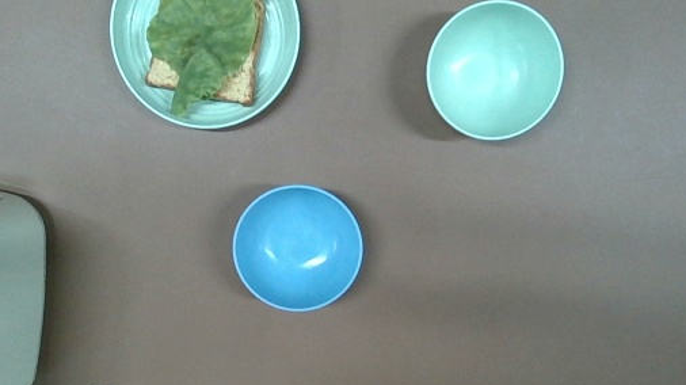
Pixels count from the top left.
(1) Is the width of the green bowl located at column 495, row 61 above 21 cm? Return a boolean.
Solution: False
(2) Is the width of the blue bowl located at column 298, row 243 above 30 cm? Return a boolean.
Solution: False
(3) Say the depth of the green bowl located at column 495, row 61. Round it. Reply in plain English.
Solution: Roughly 56 cm.
